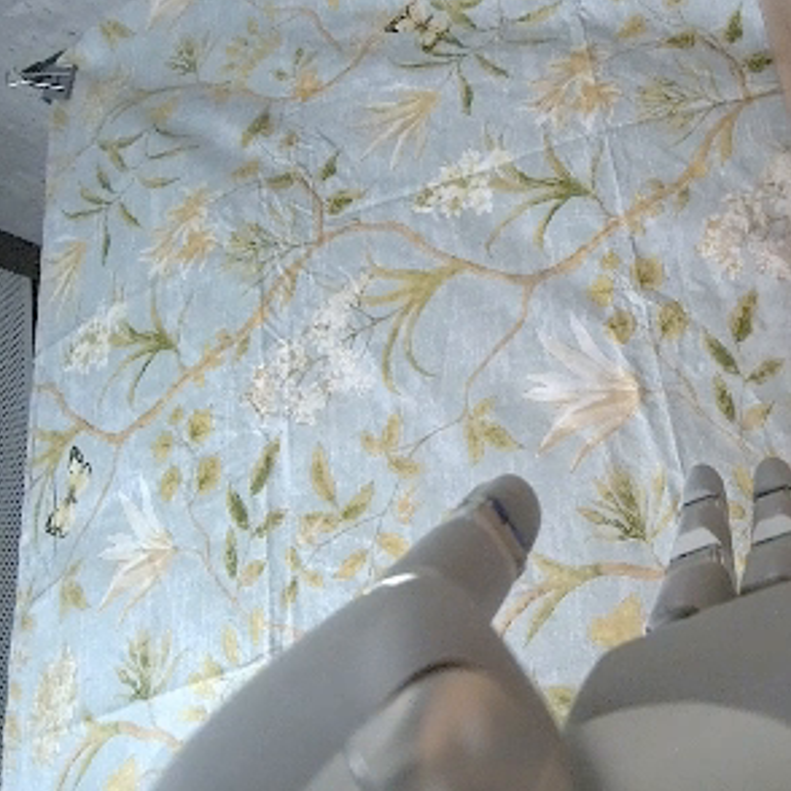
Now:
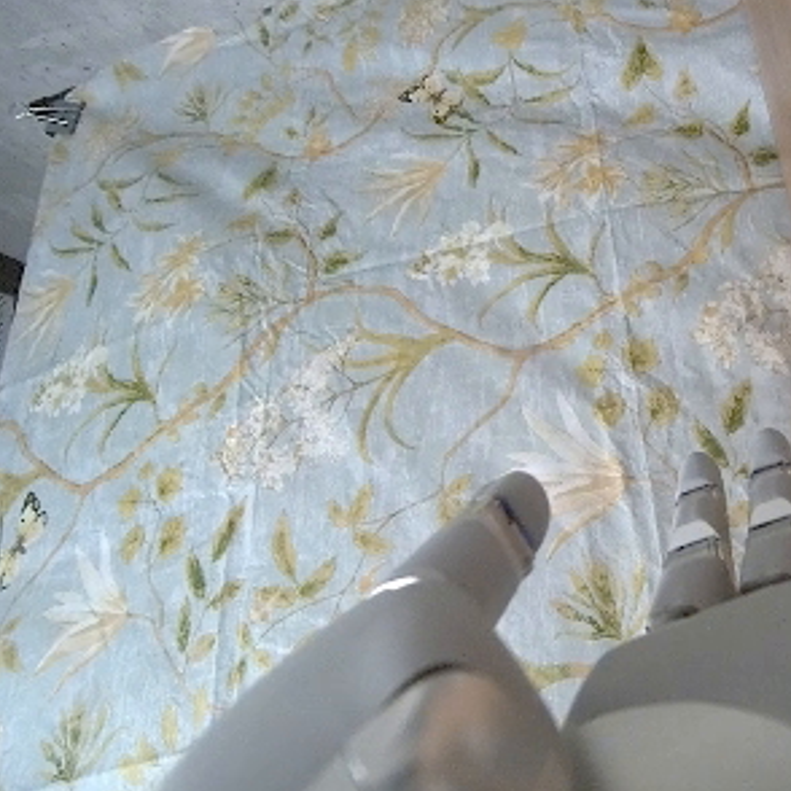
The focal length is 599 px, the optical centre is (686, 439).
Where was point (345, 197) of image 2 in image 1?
[341, 135]
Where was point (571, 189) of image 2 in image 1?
[567, 110]
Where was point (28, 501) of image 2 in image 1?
[72, 455]
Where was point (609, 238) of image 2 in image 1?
[609, 158]
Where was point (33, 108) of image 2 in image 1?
[27, 75]
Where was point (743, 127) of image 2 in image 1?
[736, 33]
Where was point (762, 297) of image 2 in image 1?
[764, 206]
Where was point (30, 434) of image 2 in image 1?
[67, 393]
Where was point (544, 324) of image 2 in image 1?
[552, 248]
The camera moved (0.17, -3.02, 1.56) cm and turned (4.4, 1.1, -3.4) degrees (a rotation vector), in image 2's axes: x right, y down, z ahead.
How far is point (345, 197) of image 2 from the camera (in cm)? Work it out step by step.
In image 1: (341, 135)
Lens distortion: small, but non-square pixels can throw off triangulation
Depth ≈ 63.2 cm
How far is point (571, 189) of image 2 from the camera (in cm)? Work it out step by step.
In image 1: (567, 110)
Lens distortion: small, but non-square pixels can throw off triangulation
Depth ≈ 59.6 cm
